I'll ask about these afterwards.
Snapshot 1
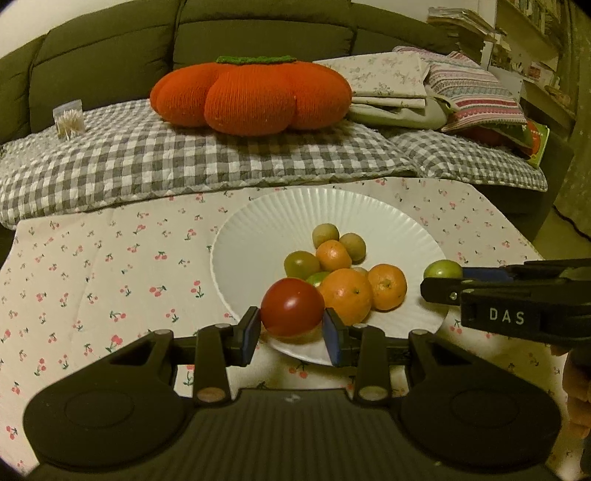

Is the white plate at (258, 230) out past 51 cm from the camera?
no
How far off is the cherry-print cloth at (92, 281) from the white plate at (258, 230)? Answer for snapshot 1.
approximately 18.7 cm
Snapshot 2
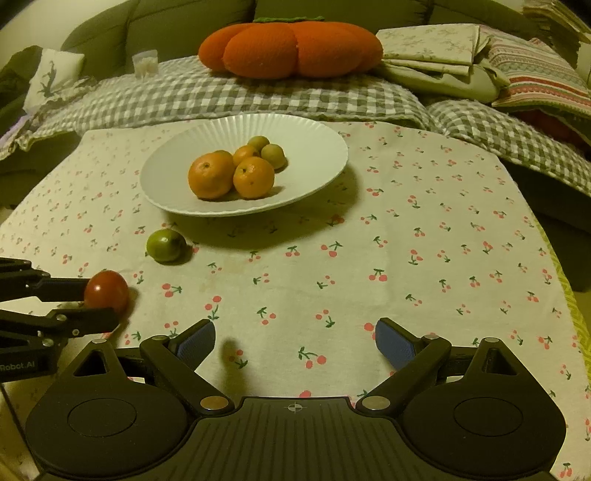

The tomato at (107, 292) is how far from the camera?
approximately 16.3 cm
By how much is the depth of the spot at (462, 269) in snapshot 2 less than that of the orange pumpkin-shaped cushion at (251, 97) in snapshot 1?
12.1 cm
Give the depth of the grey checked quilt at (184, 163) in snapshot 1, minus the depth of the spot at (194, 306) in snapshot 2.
16.2 cm
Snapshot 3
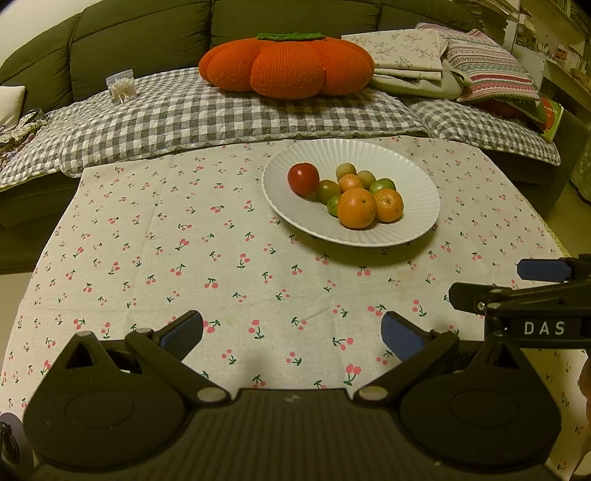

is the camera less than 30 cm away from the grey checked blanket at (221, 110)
no
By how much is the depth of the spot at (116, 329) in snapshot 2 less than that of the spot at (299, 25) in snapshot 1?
49.4 cm
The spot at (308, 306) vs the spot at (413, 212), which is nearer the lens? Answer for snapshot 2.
the spot at (308, 306)
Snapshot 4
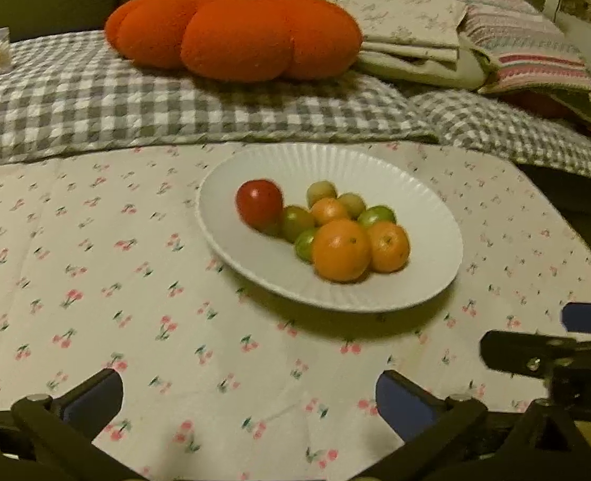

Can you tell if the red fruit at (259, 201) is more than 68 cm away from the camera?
no
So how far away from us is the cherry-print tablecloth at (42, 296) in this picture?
approximately 24.3 cm
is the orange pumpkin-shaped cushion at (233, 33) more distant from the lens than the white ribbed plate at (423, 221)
yes
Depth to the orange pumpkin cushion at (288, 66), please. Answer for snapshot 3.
approximately 38.4 cm
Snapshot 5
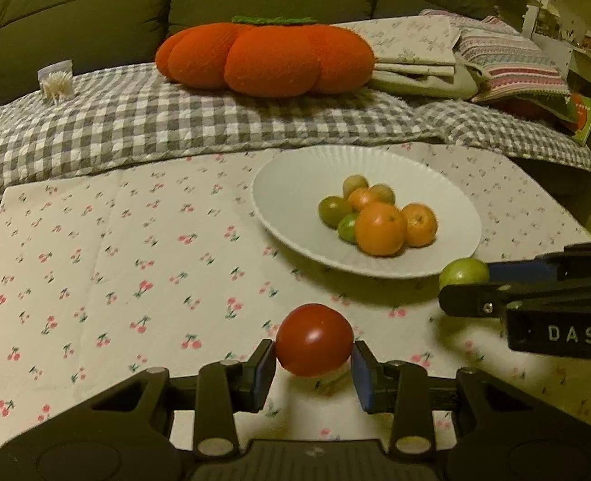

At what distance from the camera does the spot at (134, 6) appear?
approximately 66.7 cm
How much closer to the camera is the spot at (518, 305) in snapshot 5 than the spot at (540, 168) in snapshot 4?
49.5 cm
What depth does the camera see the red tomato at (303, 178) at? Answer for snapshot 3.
approximately 30.3 cm
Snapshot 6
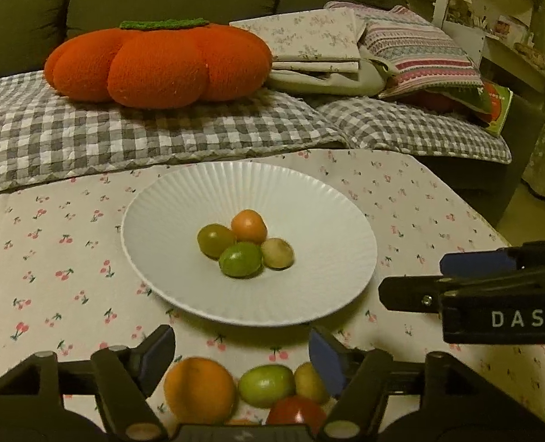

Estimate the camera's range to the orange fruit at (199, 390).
approximately 16.2 cm
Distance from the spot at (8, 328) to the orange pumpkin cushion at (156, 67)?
approximately 32.8 cm
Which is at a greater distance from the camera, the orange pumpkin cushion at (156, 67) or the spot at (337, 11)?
the spot at (337, 11)
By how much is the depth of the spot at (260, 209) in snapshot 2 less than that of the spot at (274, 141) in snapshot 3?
24.4 cm
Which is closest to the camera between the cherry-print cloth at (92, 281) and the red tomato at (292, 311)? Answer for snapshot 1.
the red tomato
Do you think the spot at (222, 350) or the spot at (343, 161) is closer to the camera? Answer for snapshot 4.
the spot at (222, 350)
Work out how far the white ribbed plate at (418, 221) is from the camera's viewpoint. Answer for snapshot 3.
approximately 27.4 cm
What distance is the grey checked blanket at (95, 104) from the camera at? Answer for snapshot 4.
approximately 39.4 cm
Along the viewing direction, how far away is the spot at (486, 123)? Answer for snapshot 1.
approximately 49.9 cm
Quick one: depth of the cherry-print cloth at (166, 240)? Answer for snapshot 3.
approximately 29.5 cm
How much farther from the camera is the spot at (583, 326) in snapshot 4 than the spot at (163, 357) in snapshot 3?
12.1 cm
